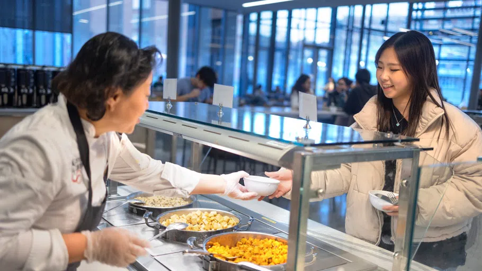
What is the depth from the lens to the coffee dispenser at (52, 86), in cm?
360.2
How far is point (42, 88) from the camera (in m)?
3.594
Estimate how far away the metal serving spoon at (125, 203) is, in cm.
192.2
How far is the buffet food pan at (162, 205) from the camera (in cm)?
184.8
